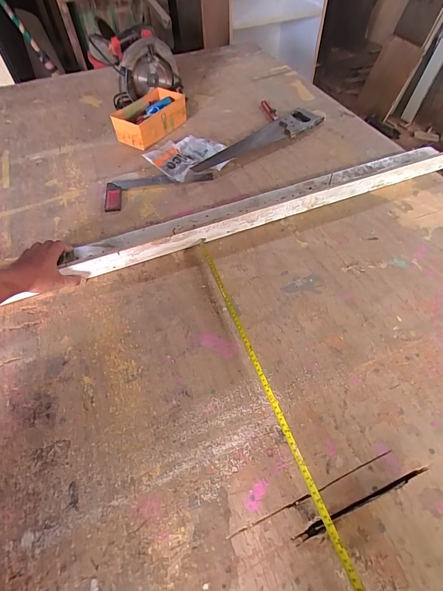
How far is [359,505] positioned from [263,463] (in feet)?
0.48

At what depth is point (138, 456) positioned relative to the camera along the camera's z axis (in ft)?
1.66

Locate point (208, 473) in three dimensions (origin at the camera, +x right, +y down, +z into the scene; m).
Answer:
(-0.020, 0.271, 0.490)

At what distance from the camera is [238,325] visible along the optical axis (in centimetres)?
63.4

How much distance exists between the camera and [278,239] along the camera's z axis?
786 millimetres

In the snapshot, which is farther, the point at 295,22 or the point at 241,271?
the point at 295,22

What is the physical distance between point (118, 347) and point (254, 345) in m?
0.26

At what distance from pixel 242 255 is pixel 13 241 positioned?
0.58 metres

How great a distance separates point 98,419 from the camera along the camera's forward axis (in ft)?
1.77

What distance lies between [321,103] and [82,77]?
1050 mm

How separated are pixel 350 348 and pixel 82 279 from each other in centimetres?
57.8

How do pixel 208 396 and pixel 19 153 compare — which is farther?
pixel 19 153

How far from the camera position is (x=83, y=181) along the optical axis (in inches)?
37.80

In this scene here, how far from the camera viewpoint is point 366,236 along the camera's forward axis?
2.565ft

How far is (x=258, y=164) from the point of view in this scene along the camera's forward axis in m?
0.98

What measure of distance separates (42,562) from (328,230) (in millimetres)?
814

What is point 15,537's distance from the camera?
1.475ft

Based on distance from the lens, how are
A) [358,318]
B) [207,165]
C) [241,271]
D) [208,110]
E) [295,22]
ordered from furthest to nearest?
[295,22], [208,110], [207,165], [241,271], [358,318]

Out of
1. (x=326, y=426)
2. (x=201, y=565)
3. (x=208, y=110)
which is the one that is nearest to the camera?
(x=201, y=565)

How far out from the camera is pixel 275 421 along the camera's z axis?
534mm

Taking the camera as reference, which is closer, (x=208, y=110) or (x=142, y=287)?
(x=142, y=287)

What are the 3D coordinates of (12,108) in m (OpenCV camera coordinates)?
(-0.837, -0.747, 1.289)

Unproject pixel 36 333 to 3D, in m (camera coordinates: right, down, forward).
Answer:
(-0.371, 0.075, 0.645)
